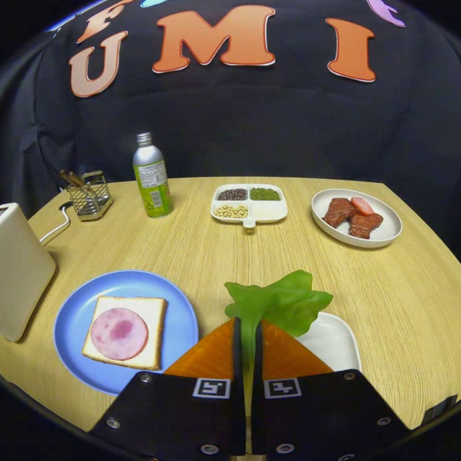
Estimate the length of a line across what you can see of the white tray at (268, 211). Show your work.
Actual size ≈ 16.5 cm
Opposite edges: (211, 206), (286, 206)
Size in the image = 286 - 211 = 75 px
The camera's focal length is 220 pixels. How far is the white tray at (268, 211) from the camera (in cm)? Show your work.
Depth = focal length * actual size / size in the image = 220 * 16.5 / 75 = 48.4 cm
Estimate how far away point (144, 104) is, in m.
0.531
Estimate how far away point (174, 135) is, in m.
0.610
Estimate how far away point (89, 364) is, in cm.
15.7
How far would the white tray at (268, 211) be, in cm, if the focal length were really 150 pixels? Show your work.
Depth = focal length * actual size / size in the image = 150 * 16.5 / 75 = 33.0 cm
